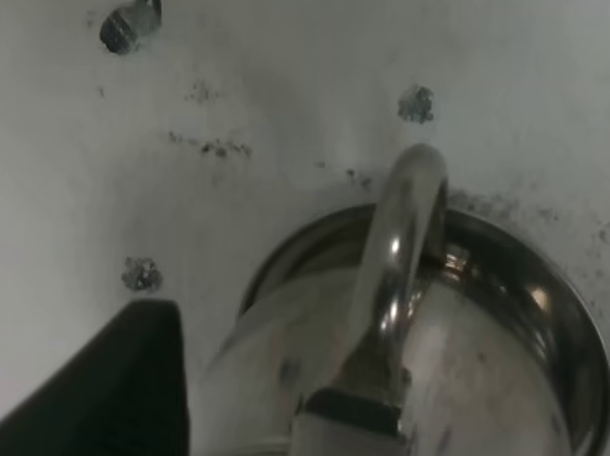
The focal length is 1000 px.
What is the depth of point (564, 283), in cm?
23.3
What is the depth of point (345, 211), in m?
0.25
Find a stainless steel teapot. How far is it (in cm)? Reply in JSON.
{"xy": [419, 376], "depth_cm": 19.3}
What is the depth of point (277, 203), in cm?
25.2
